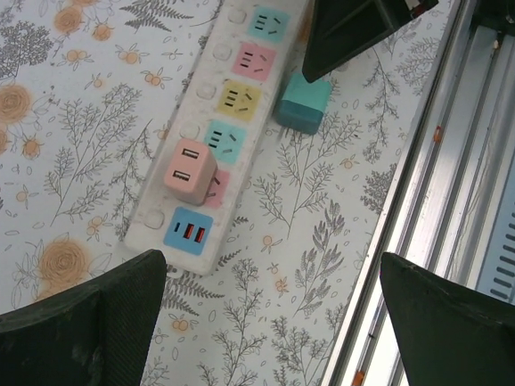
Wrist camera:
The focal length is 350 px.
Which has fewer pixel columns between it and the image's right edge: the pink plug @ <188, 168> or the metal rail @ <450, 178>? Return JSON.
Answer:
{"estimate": "the metal rail"}
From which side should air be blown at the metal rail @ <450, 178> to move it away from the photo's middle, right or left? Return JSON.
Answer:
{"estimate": "left"}
